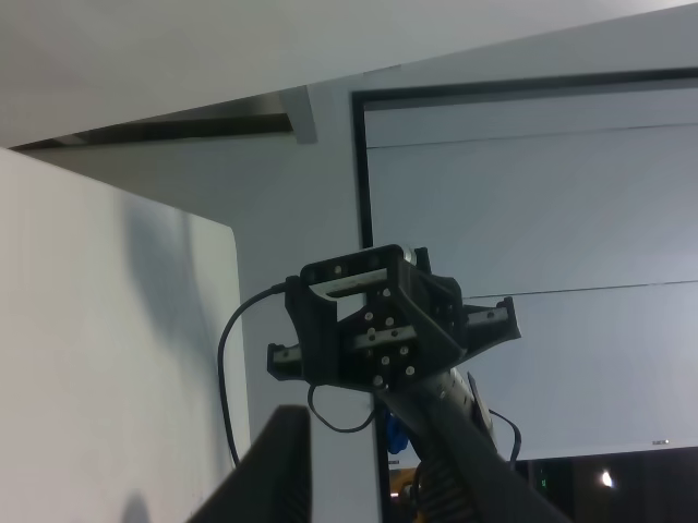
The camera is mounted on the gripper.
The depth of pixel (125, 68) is 0.60 metres.
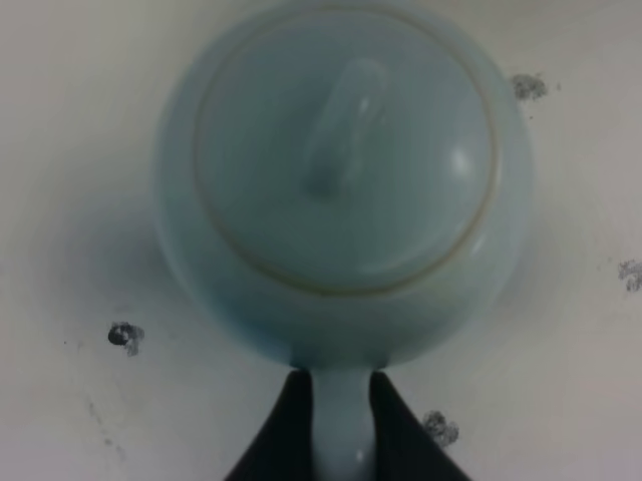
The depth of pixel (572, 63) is 0.19 metres.
